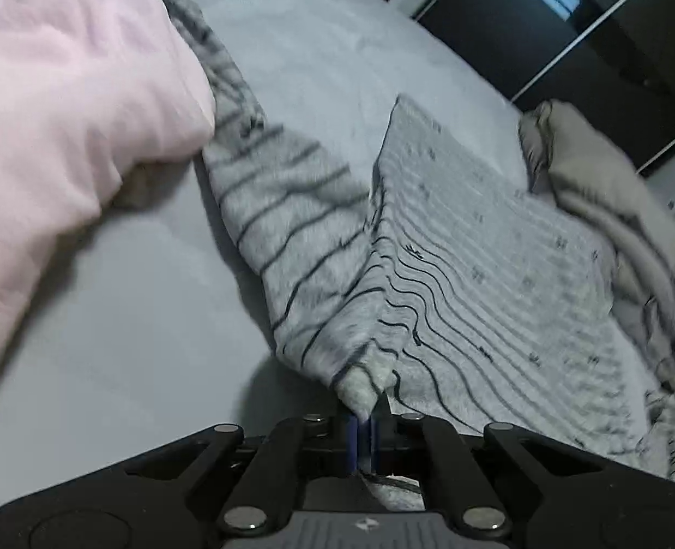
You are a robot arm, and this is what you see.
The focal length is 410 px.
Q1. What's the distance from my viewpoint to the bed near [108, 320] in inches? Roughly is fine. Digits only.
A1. 7

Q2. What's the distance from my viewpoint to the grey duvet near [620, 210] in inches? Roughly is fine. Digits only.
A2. 26

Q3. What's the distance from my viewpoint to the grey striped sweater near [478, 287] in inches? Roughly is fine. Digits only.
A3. 15

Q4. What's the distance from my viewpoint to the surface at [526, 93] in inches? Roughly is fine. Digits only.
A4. 85

